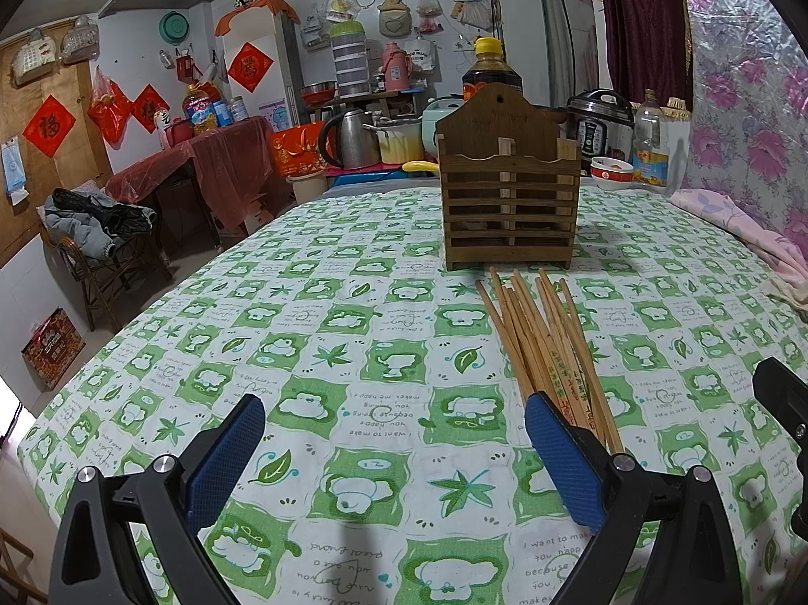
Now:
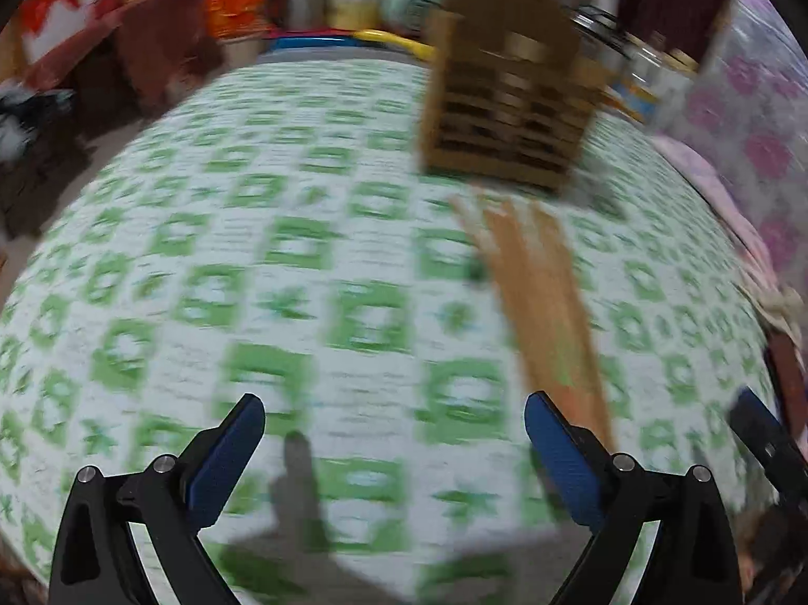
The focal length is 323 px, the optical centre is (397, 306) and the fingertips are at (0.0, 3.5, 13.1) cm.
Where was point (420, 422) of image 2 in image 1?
[425, 427]
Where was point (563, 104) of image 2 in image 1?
[552, 184]
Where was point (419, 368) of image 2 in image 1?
[429, 392]
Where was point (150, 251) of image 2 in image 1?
[236, 325]
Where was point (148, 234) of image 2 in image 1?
[234, 314]
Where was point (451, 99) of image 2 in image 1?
[455, 204]
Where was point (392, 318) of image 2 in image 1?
[411, 361]
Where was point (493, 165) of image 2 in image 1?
[504, 251]
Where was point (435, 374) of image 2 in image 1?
[442, 396]
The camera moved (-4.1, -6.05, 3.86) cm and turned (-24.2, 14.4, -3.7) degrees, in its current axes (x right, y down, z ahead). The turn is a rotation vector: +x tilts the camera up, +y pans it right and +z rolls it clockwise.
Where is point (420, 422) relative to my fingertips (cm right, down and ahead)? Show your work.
In image 1: (425, 427)
Lens distortion: small
Without the rotation = (425, 427) rotated by (24.2, -14.4, 3.7) degrees = (340, 284)
Shift in y = 284 - 422 = -138 px
Pixels from centre = 284 - 306 = -22 px
Depth = (focal length * move down - pixels from centre * move ahead) / shift = (323 * (-6.05) - (-22) * 3.86) / (-138) = (-1954.15 - (-84.92)) / (-138) = -1869.23 / (-138) = 13.5 cm
Right of the camera ≈ 1.0 cm
Down from the camera ≈ 5.2 cm
From the fingertips = (right, down, depth) - fingertips = (1.0, 5.2, 13.5) - (0.0, 3.5, 13.1) = (1.0, 1.7, 0.4) cm
Between the fingers? maybe
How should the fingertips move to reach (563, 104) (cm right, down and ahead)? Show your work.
In image 1: (552, 184)
Lens distortion: too large to triangulate
Depth by eye ≈ 19.0 cm
Right of the camera ≈ 13.0 cm
Down from the camera ≈ -15.8 cm
From the fingertips = (right, down, depth) - fingertips = (13.0, -15.8, 19.0) - (0.0, 3.5, 13.1) = (13.0, -19.3, 5.9) cm
Between the fingers? no
